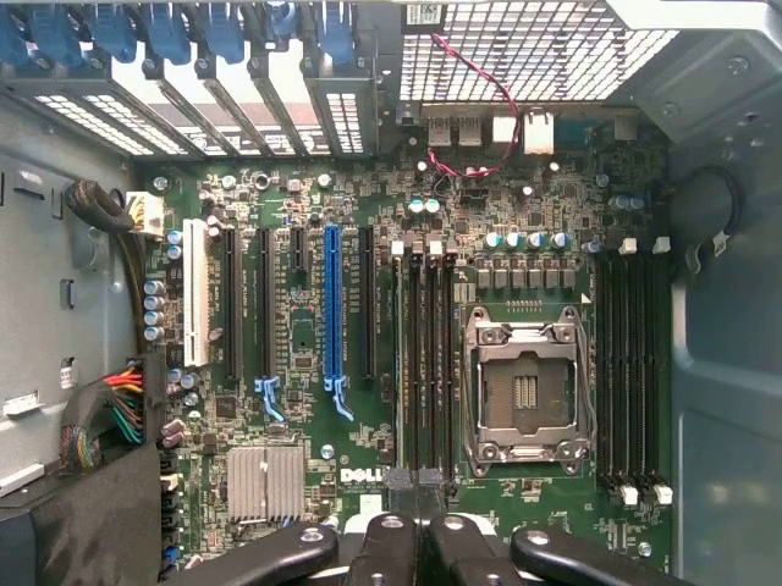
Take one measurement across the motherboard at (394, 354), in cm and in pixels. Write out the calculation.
Physical span ≈ 30.8 cm
Edges: (168, 360), (666, 349)
Apparent span = √((666 - 168)² + (360 - 349)²) = 498 px
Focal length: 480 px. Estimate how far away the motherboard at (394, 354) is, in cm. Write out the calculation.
Depth = focal length · physical span / apparent span = 480 · 30.8 / 498 = 29.7 cm
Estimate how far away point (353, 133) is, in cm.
25.4
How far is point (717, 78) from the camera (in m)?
0.200
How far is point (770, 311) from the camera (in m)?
0.227
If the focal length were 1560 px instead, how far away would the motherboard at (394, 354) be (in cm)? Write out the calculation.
Depth = focal length · physical span / apparent span = 1560 · 30.8 / 498 = 96.5 cm
